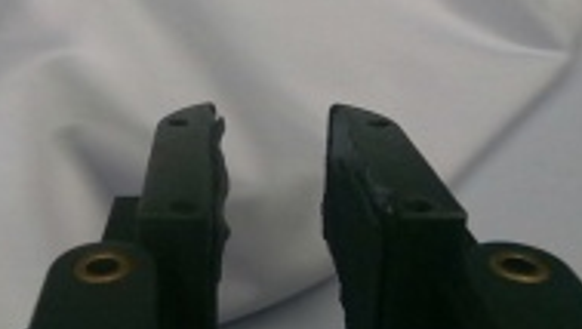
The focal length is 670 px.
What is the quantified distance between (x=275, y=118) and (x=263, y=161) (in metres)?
0.014

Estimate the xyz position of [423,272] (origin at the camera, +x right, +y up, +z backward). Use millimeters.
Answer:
(14, -12, -77)

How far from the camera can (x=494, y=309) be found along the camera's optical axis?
0.217 feet

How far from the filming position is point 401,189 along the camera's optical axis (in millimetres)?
82

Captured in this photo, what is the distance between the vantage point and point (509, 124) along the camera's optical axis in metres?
0.191

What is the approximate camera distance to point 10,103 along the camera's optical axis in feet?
0.550

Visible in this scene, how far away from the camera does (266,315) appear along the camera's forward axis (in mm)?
152

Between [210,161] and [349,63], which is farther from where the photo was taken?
[349,63]

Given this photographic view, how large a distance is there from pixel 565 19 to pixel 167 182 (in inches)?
6.86

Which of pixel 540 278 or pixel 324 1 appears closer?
pixel 540 278

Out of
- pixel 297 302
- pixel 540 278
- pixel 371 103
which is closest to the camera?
pixel 540 278

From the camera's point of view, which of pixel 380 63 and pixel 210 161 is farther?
pixel 380 63

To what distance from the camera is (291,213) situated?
164 mm

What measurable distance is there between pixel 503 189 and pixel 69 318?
14.0cm

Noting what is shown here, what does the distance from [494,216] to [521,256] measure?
4.08 inches

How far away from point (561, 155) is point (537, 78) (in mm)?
26

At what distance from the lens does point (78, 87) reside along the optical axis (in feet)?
0.569

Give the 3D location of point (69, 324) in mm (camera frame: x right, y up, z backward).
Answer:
(-20, -15, -60)

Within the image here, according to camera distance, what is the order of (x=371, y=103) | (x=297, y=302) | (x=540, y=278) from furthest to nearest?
(x=371, y=103)
(x=297, y=302)
(x=540, y=278)

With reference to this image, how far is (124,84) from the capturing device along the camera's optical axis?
0.578 feet

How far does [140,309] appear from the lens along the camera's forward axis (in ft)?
0.206

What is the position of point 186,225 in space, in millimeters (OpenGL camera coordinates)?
(-12, -7, -75)
